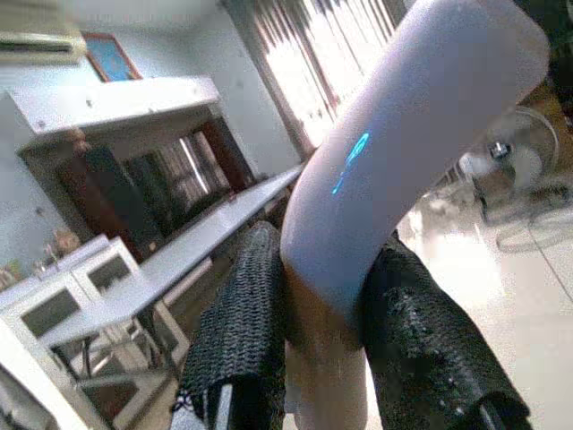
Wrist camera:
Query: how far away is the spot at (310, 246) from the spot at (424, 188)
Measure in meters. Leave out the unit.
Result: 0.025
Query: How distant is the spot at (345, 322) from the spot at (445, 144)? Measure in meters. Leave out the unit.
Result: 0.040
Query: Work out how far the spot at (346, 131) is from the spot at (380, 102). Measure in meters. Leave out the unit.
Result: 0.008
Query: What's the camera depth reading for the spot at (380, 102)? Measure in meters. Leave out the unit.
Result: 0.064
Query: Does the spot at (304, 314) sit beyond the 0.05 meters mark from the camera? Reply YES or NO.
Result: YES
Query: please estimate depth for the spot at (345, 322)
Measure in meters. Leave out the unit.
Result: 0.076
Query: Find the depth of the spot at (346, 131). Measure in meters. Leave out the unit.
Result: 0.068
